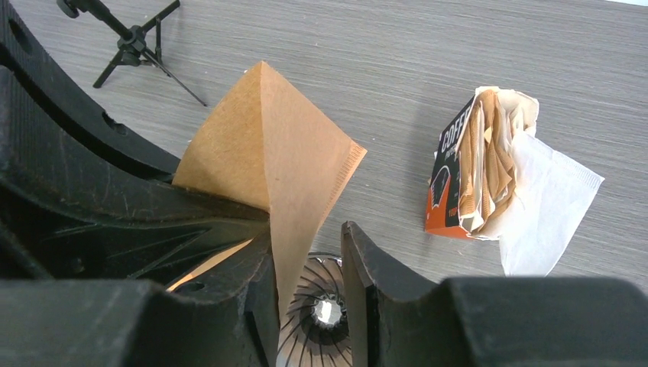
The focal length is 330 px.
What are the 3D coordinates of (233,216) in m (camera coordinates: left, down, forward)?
(0.034, 0.012, 0.131)

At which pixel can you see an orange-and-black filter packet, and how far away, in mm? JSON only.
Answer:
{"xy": [467, 176], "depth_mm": 291}

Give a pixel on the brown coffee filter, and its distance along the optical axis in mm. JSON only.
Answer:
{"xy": [268, 146], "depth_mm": 114}

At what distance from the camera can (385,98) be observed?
0.458m

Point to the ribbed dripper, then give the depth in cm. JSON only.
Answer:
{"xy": [321, 315], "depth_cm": 29.4}

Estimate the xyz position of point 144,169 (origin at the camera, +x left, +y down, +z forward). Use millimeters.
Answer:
(59, -6, 110)

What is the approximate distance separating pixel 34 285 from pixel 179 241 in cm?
9.0

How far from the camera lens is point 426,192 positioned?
1.408 ft

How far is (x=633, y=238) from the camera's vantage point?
0.392 meters

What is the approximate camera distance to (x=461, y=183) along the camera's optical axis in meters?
0.296

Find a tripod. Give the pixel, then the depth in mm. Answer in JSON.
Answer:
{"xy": [131, 34], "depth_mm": 437}

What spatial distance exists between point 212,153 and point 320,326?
0.221m

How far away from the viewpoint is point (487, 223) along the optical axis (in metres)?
0.289

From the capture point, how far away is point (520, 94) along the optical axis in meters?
0.307

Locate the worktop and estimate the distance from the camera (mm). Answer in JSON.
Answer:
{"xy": [383, 62], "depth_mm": 468}

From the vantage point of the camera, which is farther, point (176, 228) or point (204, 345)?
point (176, 228)

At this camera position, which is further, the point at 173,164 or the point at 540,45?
the point at 540,45

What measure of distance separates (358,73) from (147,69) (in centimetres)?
32.8

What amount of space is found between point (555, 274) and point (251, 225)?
0.413m

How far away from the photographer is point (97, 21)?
0.537 meters

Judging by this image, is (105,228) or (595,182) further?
(595,182)

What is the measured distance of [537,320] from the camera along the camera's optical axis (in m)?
0.032
